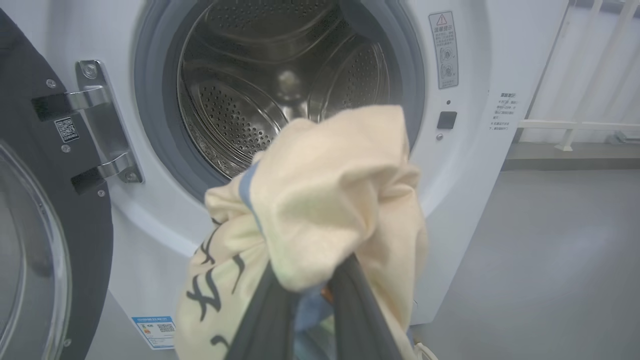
camera-to-pixel [527, 179] distance - 1217 mm.
pixel [592, 256] range from camera - 761 mm.
camera-to-pixel [282, 86] distance - 593 mm.
